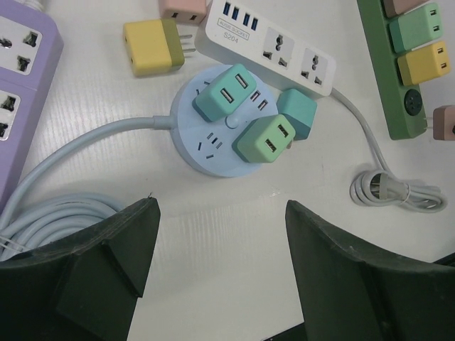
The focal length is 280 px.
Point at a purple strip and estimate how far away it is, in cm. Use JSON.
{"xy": [21, 64], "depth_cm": 19.8}
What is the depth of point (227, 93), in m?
0.214
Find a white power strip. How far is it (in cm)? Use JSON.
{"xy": [274, 53], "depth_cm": 28.1}
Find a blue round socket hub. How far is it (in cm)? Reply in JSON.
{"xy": [224, 145], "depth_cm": 26.3}
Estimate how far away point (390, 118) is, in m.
0.393
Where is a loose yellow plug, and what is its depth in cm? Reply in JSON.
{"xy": [153, 47], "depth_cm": 23.5}
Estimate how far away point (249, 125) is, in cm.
26.7
